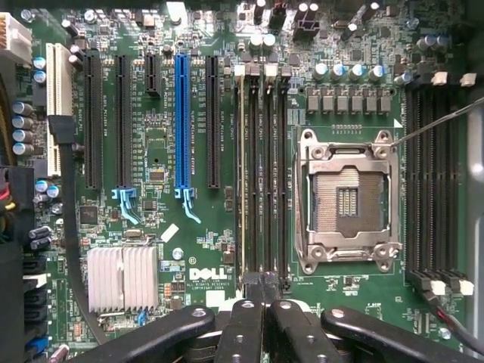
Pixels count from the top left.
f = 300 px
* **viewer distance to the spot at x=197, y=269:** 8.3 in.
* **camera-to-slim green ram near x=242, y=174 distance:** 8.1 in.
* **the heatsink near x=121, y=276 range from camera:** 7.9 in.
